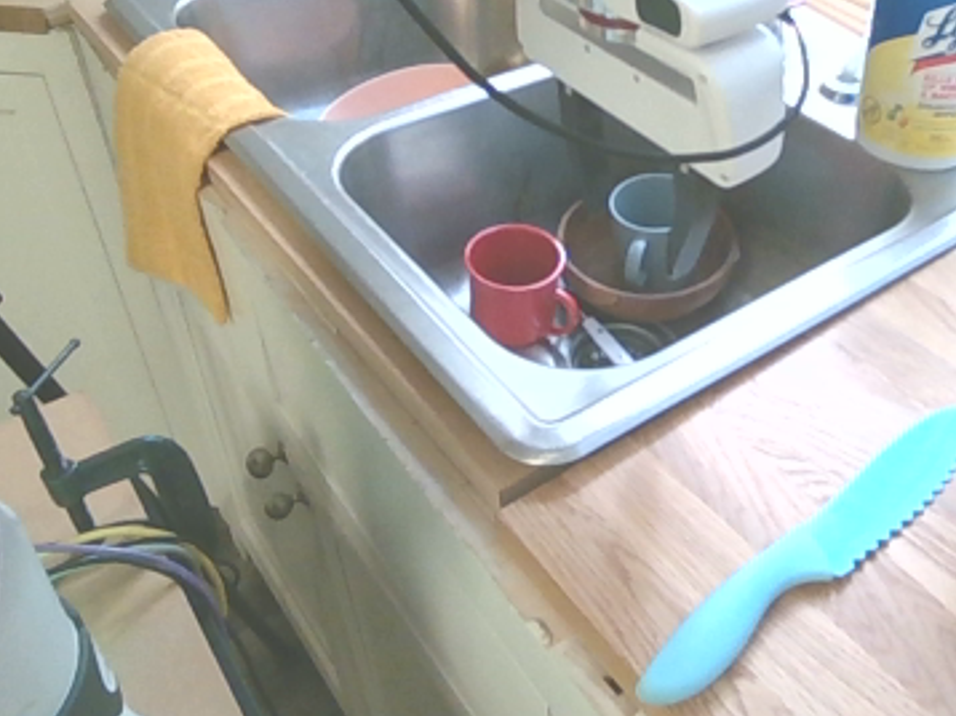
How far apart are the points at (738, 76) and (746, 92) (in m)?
0.01
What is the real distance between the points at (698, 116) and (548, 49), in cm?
13.6
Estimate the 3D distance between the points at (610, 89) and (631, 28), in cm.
5.4
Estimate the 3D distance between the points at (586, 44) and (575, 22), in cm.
1.5
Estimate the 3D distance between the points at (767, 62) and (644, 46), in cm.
7.1
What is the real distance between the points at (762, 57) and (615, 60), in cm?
9.6
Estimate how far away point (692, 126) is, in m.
0.54
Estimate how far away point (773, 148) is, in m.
0.54
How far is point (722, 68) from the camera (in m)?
0.50
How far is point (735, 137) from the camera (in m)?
0.52
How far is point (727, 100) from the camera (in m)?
0.51
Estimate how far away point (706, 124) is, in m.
0.53
